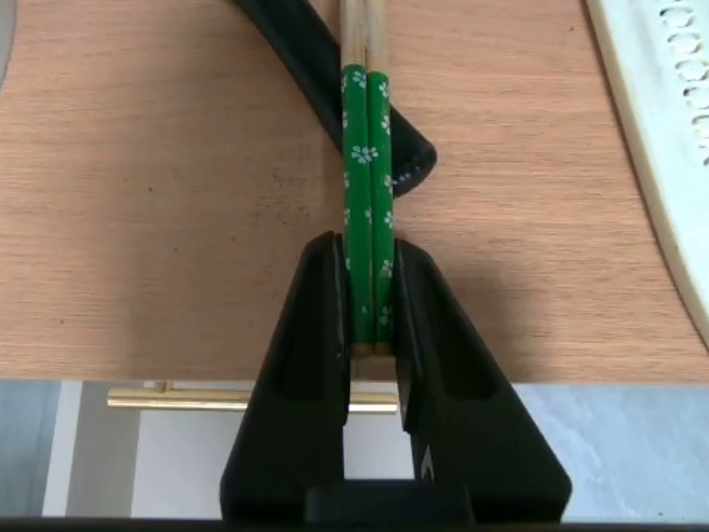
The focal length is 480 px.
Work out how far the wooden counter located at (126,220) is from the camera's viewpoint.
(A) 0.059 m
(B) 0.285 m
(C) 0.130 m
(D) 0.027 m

(C)

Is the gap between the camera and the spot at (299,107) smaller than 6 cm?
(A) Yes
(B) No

(B)

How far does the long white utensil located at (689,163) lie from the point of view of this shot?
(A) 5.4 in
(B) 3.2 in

(A)

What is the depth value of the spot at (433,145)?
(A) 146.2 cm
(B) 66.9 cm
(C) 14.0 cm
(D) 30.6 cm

(C)

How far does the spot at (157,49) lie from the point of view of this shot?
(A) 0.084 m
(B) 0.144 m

(B)

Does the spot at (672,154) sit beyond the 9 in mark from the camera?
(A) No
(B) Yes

(A)

